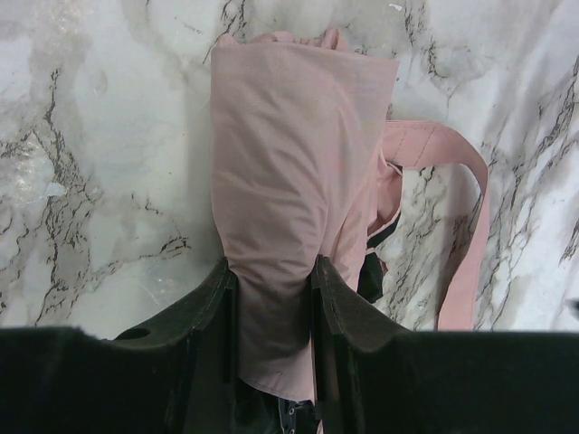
how far away is the spot at column 261, row 103 from the camera in this shot Answer: 11.1 cm
How far does the camera sit from the spot at column 247, row 268? Answer: 12.2 cm
Check: the spot at column 114, row 42 nearer than 6 cm to camera? (yes/no) Answer: no
What's the camera depth reading for the spot at column 128, row 76? Answer: 13.4 cm
How far does the spot at column 58, row 304 lie from the point of view of this shot? Answer: 15.0 cm
Does the spot at column 422, row 240 sit beyond the 9 cm mark from the camera? (yes/no) Answer: yes
how far is it the spot at column 247, row 268 to the spot at column 382, row 49 Answer: 11.9 cm
